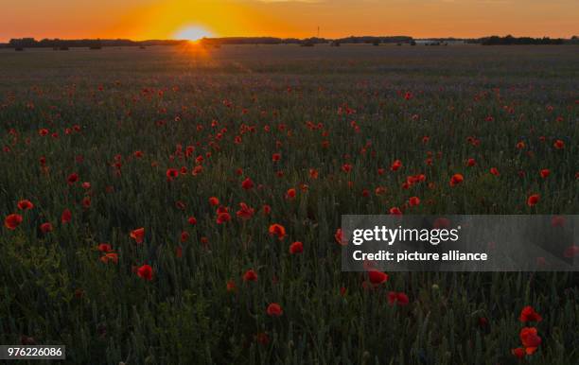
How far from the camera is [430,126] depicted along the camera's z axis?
21.1 feet

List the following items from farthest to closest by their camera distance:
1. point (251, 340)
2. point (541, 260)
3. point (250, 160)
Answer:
point (250, 160)
point (541, 260)
point (251, 340)

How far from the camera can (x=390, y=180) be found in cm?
342

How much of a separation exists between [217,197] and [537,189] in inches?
88.3

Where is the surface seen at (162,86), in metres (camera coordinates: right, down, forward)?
(-3.95, -2.98, 14.48)

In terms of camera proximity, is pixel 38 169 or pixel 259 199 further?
pixel 38 169

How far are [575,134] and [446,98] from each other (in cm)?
504

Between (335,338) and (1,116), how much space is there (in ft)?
26.8

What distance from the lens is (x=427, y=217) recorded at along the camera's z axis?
278cm

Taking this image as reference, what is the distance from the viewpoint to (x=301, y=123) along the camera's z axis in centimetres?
676

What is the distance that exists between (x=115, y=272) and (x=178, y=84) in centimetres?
1342

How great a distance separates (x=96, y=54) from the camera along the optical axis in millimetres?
55938

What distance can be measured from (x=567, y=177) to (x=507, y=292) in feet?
8.57

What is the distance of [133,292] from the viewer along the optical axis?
6.92 ft

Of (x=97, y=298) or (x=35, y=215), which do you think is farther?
(x=35, y=215)

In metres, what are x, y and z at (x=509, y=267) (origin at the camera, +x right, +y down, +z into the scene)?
(1.09, 0.42, 2.31)

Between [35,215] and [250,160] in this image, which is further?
[250,160]

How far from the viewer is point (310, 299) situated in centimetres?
210

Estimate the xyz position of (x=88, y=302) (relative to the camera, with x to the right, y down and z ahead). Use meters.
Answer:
(-0.86, 0.51, 2.01)

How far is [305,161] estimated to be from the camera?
14.9ft

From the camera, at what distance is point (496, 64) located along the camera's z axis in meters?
27.9

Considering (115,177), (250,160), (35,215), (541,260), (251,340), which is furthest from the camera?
(250,160)

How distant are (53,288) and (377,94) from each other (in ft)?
34.3
